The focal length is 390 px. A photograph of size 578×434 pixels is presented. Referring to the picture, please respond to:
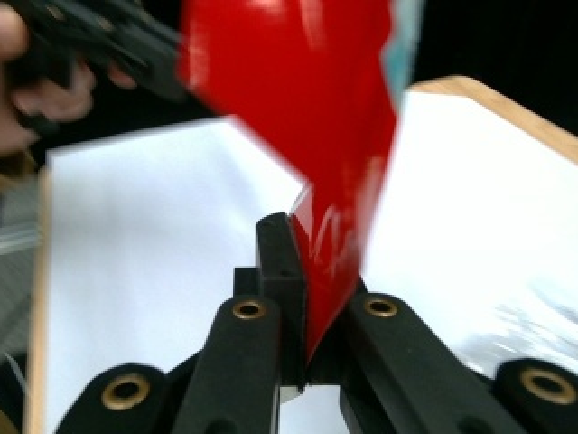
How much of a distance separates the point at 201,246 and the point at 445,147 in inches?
11.14

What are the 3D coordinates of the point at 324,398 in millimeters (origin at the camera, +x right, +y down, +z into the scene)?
(21, 111, 241)

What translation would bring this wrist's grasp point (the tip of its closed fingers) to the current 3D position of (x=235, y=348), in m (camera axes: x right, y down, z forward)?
(-0.007, 0.014, -0.053)

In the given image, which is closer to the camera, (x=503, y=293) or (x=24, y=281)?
(x=503, y=293)

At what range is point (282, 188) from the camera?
1.241 ft

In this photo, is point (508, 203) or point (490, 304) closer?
point (490, 304)

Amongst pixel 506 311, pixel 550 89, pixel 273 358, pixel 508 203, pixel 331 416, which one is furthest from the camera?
pixel 550 89

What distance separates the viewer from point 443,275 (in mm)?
312

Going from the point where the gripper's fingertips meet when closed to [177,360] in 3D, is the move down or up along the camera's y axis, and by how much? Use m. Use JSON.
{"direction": "down", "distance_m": 0.088}

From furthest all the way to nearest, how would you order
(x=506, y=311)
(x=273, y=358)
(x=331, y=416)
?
(x=506, y=311) → (x=331, y=416) → (x=273, y=358)

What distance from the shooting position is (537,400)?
54 millimetres

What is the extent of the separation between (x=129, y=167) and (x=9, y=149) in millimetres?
136

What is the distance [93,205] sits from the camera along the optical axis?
0.355m

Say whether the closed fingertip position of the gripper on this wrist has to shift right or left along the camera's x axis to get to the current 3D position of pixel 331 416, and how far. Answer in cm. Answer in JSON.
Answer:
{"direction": "right", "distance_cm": 2.5}

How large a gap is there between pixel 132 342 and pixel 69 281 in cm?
8.2

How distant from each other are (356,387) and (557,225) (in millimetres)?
356

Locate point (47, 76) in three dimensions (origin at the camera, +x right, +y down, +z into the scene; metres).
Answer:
(-0.145, -0.084, 0.223)

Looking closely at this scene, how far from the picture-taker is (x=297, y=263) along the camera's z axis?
0.267 feet

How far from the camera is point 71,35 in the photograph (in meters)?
0.184

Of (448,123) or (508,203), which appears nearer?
(508,203)

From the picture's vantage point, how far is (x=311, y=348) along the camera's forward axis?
0.077 m

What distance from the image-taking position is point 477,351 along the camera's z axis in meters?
0.268

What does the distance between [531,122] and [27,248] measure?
1321mm

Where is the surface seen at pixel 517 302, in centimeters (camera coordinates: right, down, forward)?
(16.4, 6.2, 29.7)

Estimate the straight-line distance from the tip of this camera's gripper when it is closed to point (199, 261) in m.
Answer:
0.214

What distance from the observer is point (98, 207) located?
0.354 m
